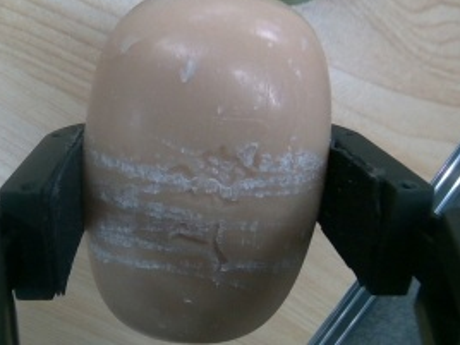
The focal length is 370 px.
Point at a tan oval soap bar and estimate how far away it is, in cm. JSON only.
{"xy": [206, 126], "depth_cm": 6.7}
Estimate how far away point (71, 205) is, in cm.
7.7
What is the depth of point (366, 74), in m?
0.15
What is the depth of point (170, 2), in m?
0.07
